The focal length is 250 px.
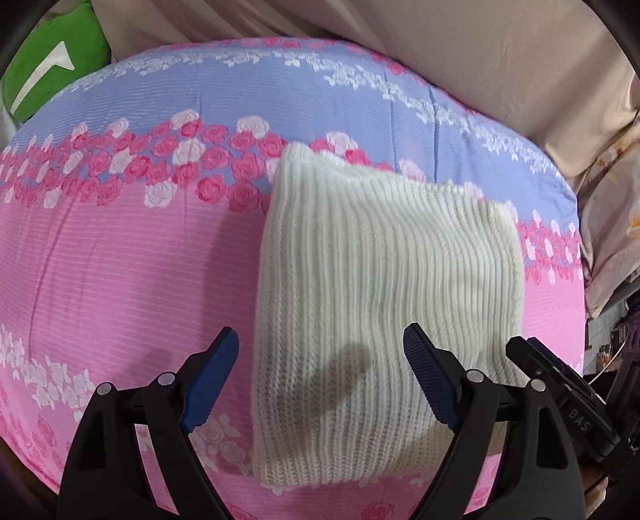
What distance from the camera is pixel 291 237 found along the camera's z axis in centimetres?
14.0

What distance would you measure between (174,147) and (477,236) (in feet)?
0.97

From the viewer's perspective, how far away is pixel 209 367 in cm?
8.0

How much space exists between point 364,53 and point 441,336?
450mm

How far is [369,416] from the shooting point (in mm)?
119

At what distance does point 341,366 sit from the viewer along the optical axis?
12.4 centimetres

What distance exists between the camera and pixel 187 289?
0.17 m

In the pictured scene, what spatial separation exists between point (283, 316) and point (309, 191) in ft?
0.26

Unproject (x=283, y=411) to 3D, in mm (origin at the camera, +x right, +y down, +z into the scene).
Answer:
(-20, 82, 118)

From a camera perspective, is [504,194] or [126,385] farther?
[504,194]

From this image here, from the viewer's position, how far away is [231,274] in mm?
181

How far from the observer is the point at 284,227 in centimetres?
14.1

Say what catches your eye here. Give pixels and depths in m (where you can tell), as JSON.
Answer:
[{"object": "folded white knit garment", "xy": [384, 304], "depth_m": 0.142}, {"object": "beige fabric", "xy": [460, 60]}]

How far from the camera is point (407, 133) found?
10.90 inches

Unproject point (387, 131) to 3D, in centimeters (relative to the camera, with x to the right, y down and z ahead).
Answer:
(8.5, -16.2, 26.8)

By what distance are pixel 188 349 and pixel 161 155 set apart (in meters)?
0.19

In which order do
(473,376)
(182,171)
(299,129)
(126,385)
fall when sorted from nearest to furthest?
(473,376) < (126,385) < (182,171) < (299,129)

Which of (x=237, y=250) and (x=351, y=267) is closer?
(x=351, y=267)
